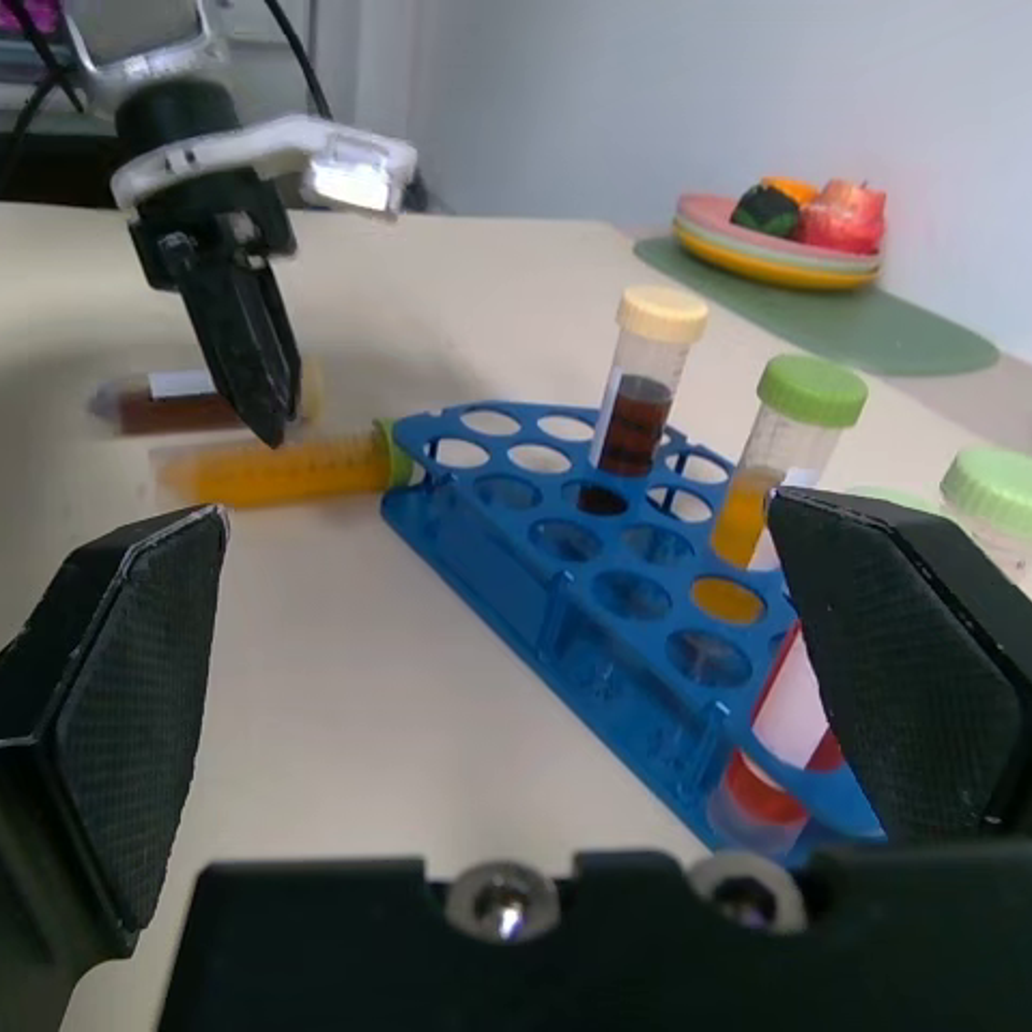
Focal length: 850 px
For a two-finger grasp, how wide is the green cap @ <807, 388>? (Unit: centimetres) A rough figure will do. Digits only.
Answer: 3
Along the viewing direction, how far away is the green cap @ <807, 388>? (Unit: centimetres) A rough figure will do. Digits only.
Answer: 28
